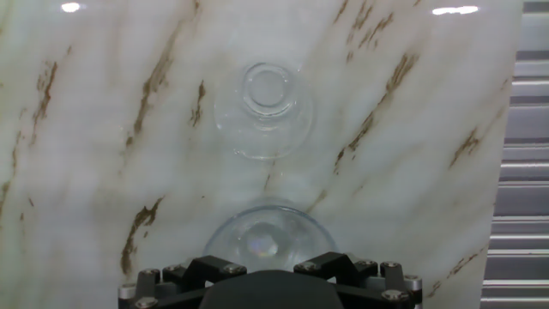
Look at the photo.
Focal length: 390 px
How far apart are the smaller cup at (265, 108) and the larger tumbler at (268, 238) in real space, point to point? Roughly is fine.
The segment joining the smaller cup at (265, 108) and the larger tumbler at (268, 238) has a length of 13 cm.
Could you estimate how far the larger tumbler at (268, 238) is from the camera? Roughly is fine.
The estimated depth of the larger tumbler at (268, 238) from the camera is 39 cm.
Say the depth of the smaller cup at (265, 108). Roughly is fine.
The smaller cup at (265, 108) lies at roughly 36 cm from the camera.
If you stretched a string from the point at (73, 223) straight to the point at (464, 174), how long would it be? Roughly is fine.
The vector from the point at (73, 223) to the point at (464, 174) has a length of 40 cm.
